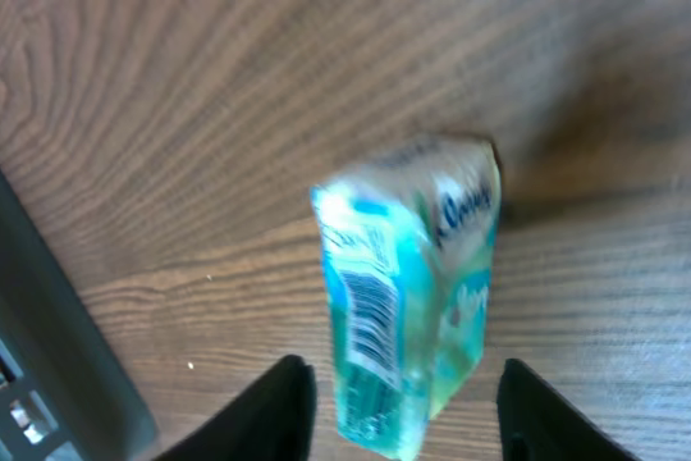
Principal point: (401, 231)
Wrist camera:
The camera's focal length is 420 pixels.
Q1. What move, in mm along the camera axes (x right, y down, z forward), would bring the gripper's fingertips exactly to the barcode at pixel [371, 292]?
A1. (-5, -22, -13)

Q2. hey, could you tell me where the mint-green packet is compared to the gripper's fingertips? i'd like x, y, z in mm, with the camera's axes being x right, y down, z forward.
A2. (2, -38, -19)

